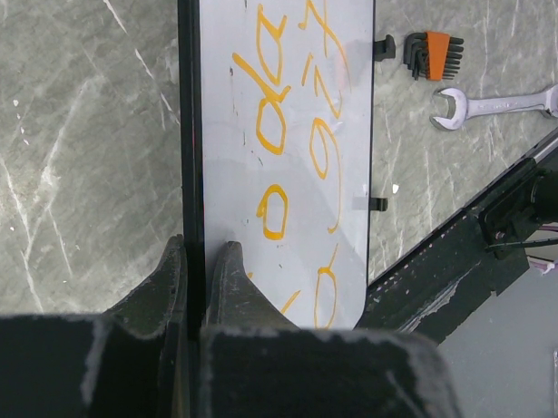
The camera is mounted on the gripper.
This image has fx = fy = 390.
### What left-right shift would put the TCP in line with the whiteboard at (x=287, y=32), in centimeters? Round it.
Approximately 3 cm to the right.

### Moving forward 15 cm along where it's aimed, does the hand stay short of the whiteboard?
no

